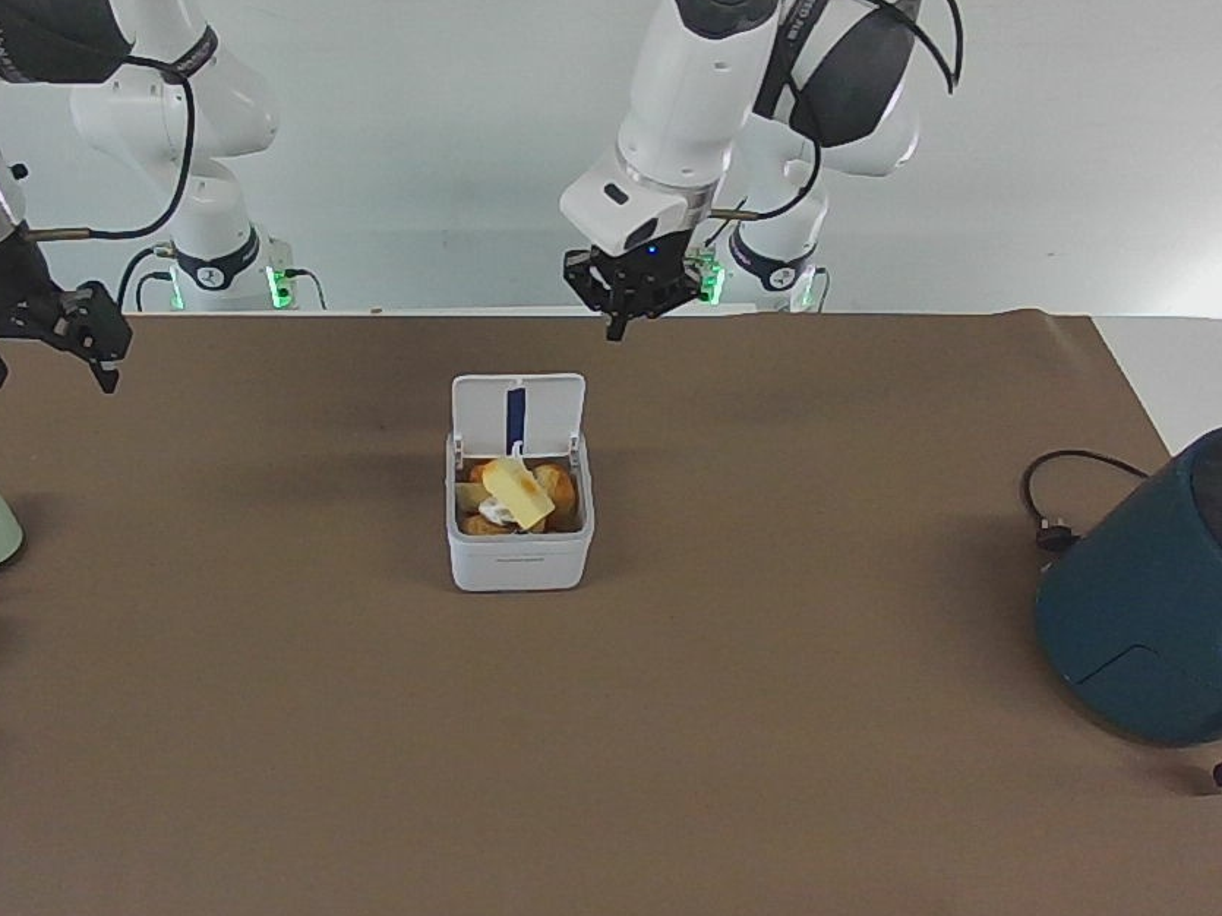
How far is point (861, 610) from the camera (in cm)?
98.3
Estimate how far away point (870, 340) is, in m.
1.222
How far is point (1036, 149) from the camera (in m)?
1.801
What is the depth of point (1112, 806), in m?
0.868
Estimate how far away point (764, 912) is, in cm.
80.4
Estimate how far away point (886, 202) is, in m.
1.899
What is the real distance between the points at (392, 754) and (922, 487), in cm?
69.6
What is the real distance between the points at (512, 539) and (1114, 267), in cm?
188.1
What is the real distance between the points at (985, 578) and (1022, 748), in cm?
19.6
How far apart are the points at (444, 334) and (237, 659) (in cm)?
51.9
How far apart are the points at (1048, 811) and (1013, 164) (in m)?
1.453
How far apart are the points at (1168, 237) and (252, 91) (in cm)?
201.8
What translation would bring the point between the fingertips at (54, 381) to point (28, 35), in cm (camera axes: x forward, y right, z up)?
-19.9, 8.3, 18.3
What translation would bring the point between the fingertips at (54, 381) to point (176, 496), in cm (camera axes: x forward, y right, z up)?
31.8, -1.4, -9.8
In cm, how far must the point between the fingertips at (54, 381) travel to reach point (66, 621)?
33.6
